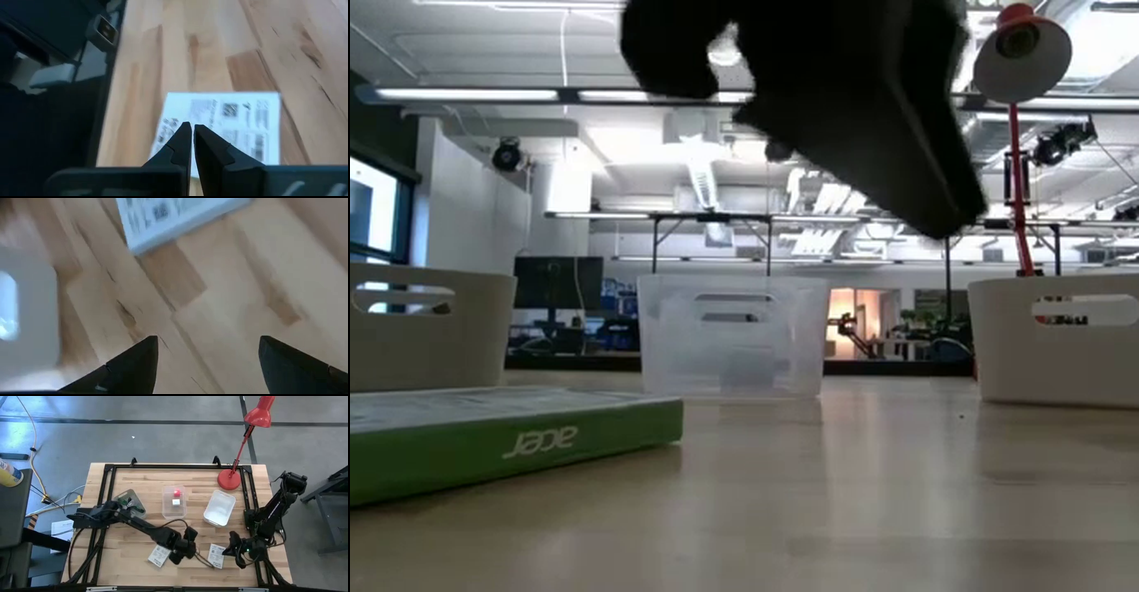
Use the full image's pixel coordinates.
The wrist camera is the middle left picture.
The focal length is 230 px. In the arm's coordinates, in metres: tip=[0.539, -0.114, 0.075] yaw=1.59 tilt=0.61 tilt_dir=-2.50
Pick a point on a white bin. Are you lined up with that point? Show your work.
White bin: at (7, 313)
Spot straight below the gripper: (243, 344)
Gap right in the image ≈ -0.198 m
Gap up in the image ≈ 0.026 m
Image right, in the arm's axes = (cos(yaw), sin(yaw)) = (cos(1.59), sin(1.59)) = (-0.019, 1.000)
Image up, in the arm's axes = (-sin(yaw), cos(yaw)) = (-1.000, -0.019)
Move = gap right × image right + gap up × image up = -0.198 × (-0.019, 1.000) + 0.026 × (-1.000, -0.019) = (-0.022, -0.198) m
Goal = tip + move = (0.539, -0.114) + (-0.022, -0.198) = (0.517, -0.312) m
Length of the move = √((-0.022)² + (-0.198)²) = 0.199 m
Lined up (within 0.02 m)? 0.199 ≥ 0.02, so no
